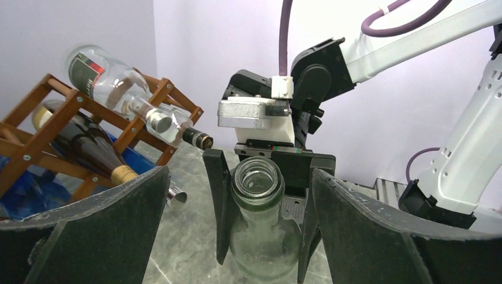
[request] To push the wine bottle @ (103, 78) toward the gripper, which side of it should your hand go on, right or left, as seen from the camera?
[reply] Left.
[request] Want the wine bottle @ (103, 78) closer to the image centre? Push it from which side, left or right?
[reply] Left.
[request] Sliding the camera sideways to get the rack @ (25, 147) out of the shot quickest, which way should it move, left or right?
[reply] Right.
